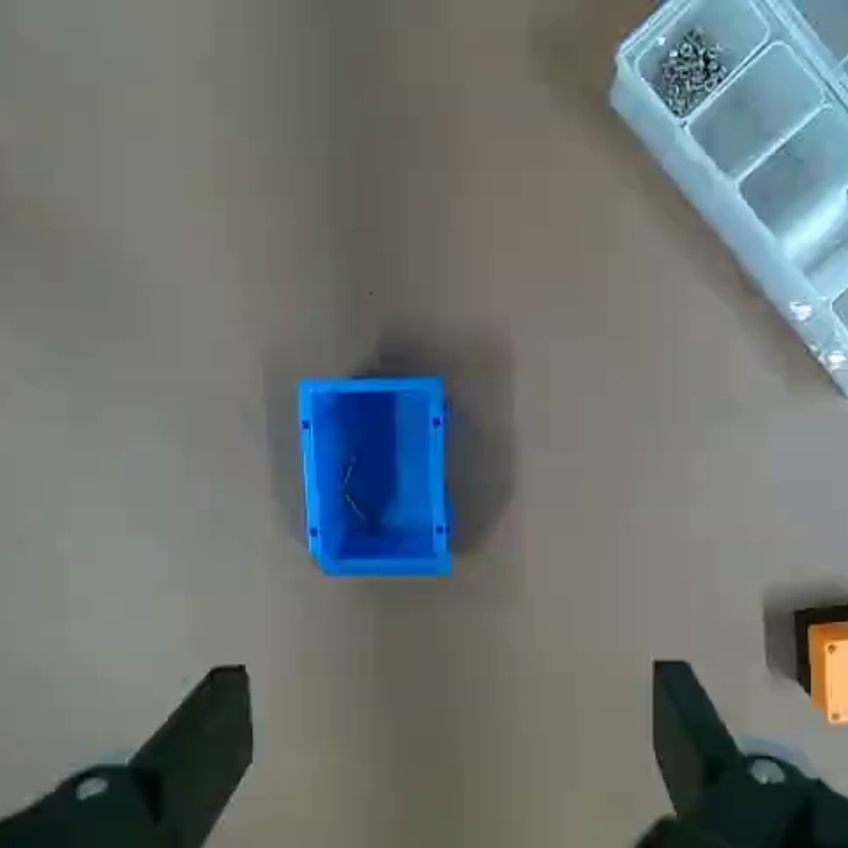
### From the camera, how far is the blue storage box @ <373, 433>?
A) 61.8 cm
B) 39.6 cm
A

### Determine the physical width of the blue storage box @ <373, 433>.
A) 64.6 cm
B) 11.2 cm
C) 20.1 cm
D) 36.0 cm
B

